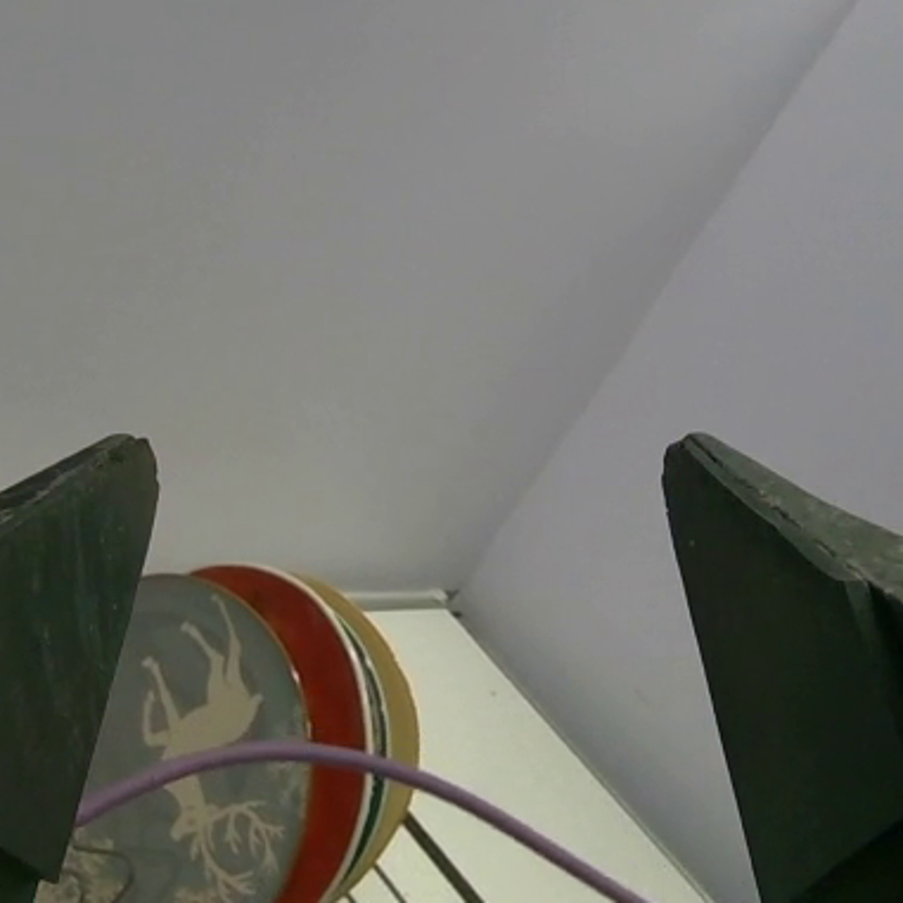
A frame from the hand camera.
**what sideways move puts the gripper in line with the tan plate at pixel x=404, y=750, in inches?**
0.7 in left

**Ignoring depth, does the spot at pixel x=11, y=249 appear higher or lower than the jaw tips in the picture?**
Higher

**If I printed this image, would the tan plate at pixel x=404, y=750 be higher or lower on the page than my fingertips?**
Lower

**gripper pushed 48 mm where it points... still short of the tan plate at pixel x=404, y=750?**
Yes

